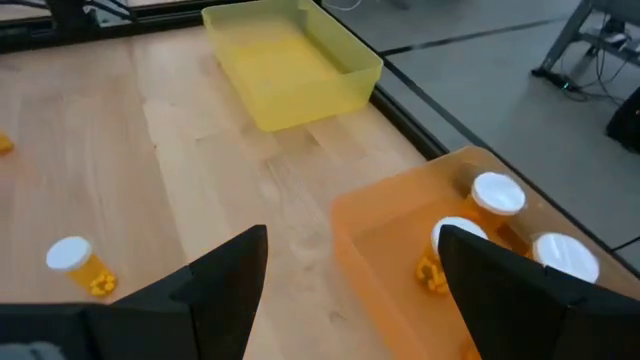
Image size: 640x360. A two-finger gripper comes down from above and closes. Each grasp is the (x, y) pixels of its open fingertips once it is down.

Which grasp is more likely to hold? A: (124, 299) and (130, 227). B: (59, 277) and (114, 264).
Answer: B

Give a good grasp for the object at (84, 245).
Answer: [[57, 295], [115, 248]]

